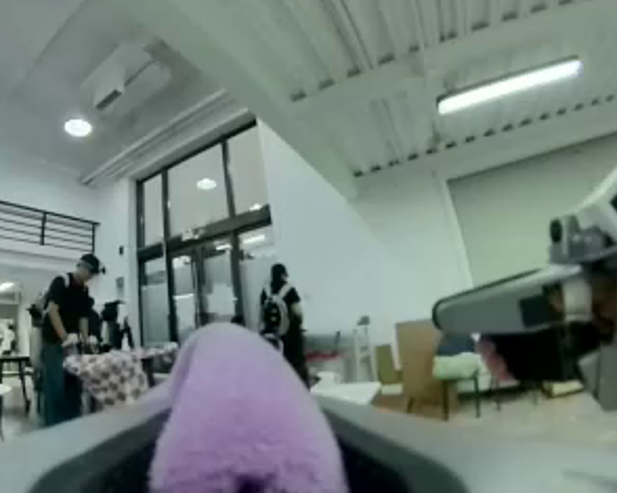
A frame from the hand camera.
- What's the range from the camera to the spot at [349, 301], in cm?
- around 432 cm
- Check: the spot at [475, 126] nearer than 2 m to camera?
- no
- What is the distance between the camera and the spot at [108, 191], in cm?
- around 657 cm
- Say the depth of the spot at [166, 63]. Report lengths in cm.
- around 480 cm
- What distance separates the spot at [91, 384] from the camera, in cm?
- around 194 cm
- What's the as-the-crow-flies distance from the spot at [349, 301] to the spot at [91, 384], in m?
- around 3.24 m
